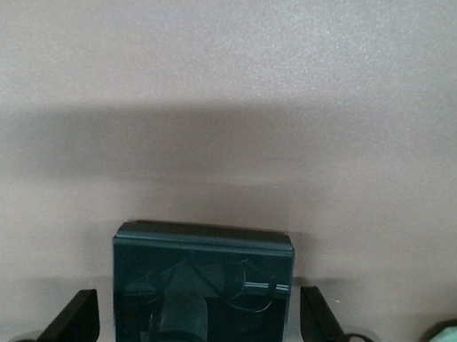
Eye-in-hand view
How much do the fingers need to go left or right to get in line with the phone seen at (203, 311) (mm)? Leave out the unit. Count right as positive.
3
